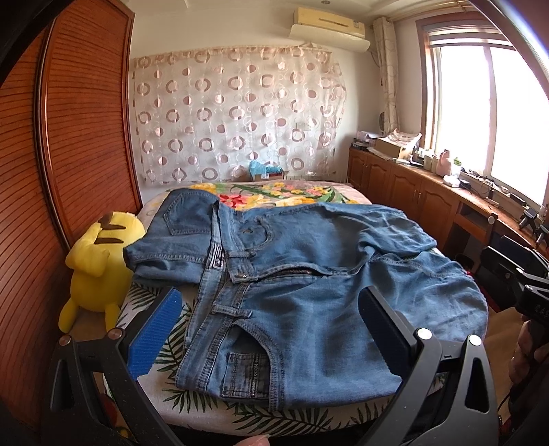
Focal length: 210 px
Q: Say the depth of the yellow plush toy at pixel x=99, y=268.
A: ~41 cm
Q: does the jeans at pixel x=308, y=274 exceed 21 cm in distance from the camera
Return a boolean.
A: true
Q: Tell me the distance from the camera to the spot at pixel x=293, y=283.
A: ~30 cm
Q: Camera distance of the spot at pixel x=420, y=180?
A: ~126 cm
Q: what depth is the spot at pixel x=266, y=390 at
A: ~17 cm
Q: I'd like the distance from the camera to the spot at pixel x=203, y=121.
A: ~175 cm
